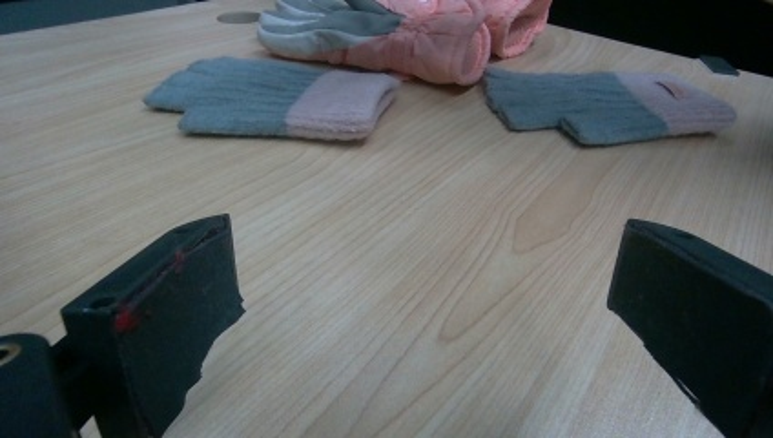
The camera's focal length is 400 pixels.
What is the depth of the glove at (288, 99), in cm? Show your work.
Actual span ≈ 15.8 cm
Opposite edges: (150, 93), (387, 104)
Apparent span = √((387 − 150)² + (104 − 93)²) = 237 px
Distance = focal length × actual span / apparent span = 400 × 15.8 / 237 = 26.7 cm
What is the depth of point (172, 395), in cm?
7.0
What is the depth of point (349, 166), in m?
0.221
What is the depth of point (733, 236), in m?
0.191
